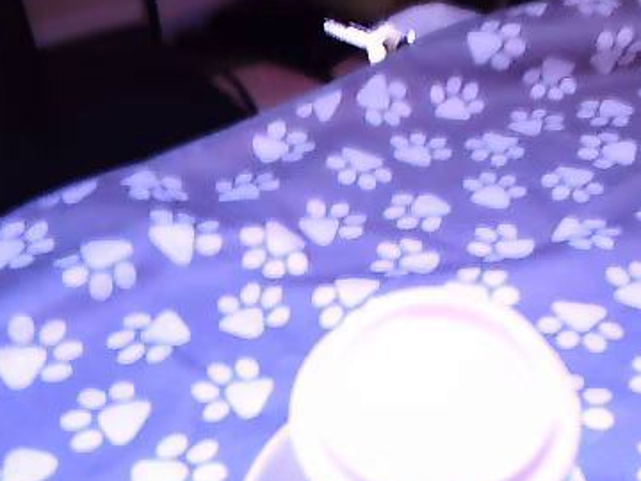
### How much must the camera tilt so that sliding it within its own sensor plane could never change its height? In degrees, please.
52

